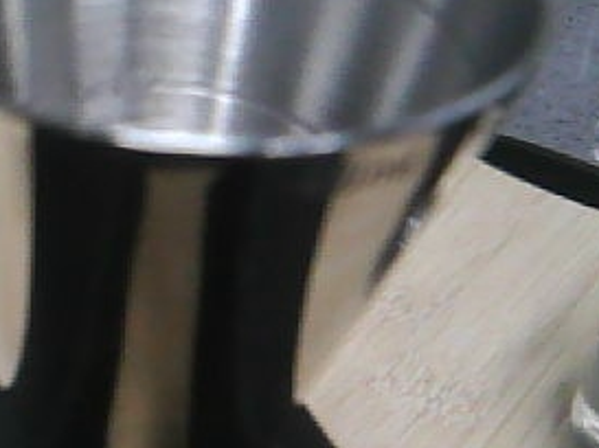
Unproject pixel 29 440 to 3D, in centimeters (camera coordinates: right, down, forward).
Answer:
(-2.1, 1.7, 8.4)

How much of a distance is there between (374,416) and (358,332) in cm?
2.3

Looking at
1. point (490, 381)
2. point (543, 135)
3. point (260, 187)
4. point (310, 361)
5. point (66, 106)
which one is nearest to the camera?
point (260, 187)

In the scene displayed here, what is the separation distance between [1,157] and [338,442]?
0.491 ft

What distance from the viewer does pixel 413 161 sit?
6.3 centimetres

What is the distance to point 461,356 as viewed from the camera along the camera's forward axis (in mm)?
225

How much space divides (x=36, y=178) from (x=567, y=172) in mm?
259

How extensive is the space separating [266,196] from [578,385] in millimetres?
163

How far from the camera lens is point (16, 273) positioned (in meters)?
0.067

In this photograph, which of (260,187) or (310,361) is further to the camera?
(310,361)

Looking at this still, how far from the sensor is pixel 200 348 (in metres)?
0.070

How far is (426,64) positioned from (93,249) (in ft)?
0.146

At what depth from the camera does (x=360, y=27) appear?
0.103 metres

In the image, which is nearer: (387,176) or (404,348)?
(387,176)

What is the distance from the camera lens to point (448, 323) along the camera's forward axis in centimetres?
23.3

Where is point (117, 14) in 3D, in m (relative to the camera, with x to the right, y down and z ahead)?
(-0.017, -0.020, 0.103)

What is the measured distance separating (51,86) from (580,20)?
0.352 m

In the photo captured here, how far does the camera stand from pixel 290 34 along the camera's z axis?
0.350ft

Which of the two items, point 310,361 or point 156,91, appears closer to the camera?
point 310,361

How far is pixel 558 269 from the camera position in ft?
0.834

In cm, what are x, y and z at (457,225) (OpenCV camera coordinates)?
(3.6, 0.0, 26.3)

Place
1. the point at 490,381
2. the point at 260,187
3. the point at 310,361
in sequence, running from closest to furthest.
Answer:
1. the point at 260,187
2. the point at 310,361
3. the point at 490,381

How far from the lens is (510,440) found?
0.208m
